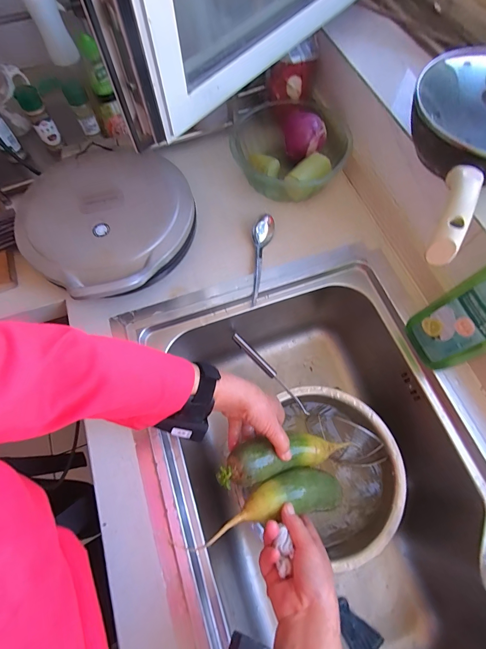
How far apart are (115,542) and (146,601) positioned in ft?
0.250

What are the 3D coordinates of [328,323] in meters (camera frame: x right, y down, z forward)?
(0.187, -0.002, 0.691)

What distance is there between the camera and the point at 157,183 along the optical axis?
505 mm

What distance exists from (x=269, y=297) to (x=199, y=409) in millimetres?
259

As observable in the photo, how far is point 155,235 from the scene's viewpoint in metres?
0.476

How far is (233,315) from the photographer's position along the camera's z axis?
54.0 cm

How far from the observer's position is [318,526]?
21.91 inches

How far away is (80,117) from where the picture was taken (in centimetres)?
59.9

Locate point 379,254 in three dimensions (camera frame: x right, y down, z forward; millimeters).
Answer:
(254, -130, 586)

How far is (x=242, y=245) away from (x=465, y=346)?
1.256 feet

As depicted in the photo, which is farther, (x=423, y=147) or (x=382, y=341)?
(x=382, y=341)

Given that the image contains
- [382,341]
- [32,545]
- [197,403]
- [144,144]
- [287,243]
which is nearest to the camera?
[32,545]

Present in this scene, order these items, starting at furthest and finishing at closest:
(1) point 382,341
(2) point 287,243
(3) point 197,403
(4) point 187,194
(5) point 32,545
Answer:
(1) point 382,341 > (2) point 287,243 > (4) point 187,194 > (3) point 197,403 > (5) point 32,545

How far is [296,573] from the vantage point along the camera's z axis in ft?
1.048

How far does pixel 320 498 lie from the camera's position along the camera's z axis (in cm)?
40.9

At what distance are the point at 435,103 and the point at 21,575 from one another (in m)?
0.616

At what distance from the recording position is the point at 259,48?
1.421 feet

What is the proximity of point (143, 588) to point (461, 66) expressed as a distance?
769 mm

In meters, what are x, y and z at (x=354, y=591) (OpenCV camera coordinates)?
(0.189, 0.453, 0.532)

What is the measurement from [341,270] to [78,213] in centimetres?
44.8

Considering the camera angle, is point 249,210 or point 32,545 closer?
point 32,545

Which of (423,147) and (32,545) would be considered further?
(423,147)

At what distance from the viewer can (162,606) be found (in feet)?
1.246
